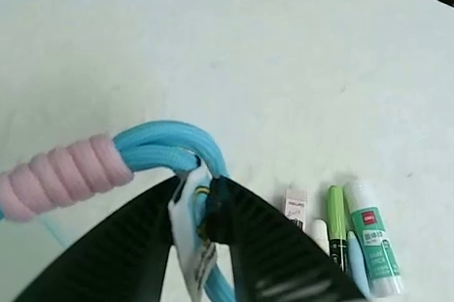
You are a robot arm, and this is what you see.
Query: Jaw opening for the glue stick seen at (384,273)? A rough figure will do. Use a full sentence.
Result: The glue stick seen at (384,273) is approximately 20 mm in width.
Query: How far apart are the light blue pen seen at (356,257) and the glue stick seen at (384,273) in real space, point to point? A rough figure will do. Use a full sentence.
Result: The light blue pen seen at (356,257) and the glue stick seen at (384,273) are 20 mm apart.
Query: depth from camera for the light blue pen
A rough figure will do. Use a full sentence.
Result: In this image, the depth of the light blue pen is roughly 308 mm.
